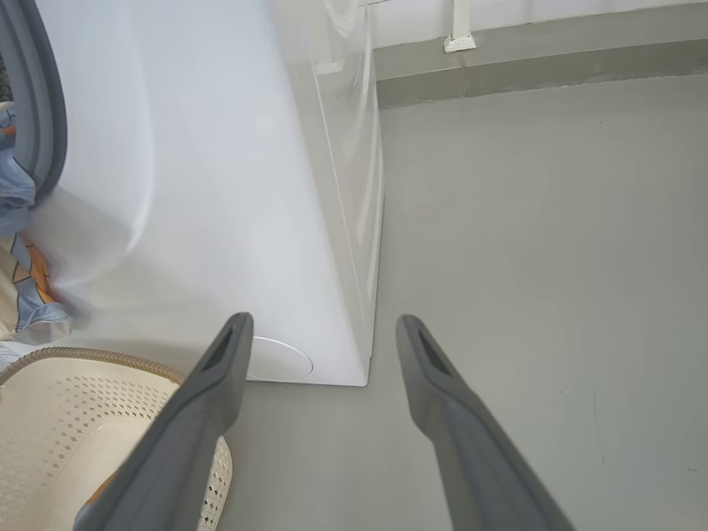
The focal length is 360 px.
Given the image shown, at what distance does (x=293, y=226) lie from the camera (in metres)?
0.232

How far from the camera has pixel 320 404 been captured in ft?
1.413

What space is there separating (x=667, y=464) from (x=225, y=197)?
0.447 metres

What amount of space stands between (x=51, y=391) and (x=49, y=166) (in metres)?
0.316

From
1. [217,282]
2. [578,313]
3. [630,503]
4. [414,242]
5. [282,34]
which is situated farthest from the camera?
[414,242]

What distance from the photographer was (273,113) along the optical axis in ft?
0.573

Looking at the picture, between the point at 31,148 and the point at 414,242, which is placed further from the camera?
the point at 414,242

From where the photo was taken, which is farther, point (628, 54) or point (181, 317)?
point (628, 54)

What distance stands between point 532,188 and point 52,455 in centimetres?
78.0

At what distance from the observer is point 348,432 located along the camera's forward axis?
0.405 m

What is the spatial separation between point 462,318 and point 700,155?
48.3 cm

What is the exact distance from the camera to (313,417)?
42.2 cm

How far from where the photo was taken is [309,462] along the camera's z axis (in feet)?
1.281

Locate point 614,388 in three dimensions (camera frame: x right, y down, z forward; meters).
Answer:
(0.269, 0.127, 0.395)

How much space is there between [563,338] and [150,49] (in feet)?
1.557

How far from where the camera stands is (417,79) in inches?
31.56

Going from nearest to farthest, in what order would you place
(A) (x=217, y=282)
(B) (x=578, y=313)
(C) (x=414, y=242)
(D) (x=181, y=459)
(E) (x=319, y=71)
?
(D) (x=181, y=459) < (E) (x=319, y=71) < (A) (x=217, y=282) < (B) (x=578, y=313) < (C) (x=414, y=242)

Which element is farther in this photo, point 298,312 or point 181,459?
point 298,312

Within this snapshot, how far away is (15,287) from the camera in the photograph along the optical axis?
0.916 ft

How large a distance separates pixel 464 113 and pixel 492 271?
438mm

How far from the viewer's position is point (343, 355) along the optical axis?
0.361 metres

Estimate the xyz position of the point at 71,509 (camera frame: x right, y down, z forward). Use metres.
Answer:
(-0.332, 0.290, 0.378)

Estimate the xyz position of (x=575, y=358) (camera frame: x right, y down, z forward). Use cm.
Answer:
(24.4, 10.2, 42.2)
